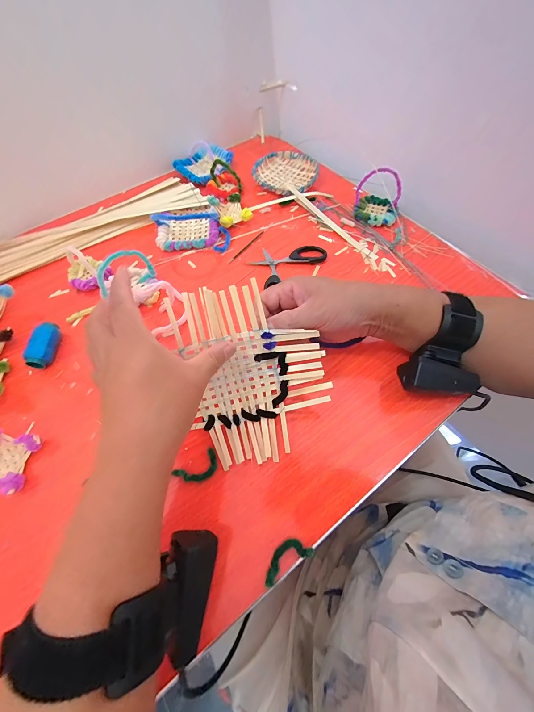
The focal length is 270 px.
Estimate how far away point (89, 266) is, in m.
0.353
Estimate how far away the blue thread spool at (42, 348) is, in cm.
32.1
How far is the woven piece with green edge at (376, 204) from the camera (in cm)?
40.8
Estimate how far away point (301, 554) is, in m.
0.222
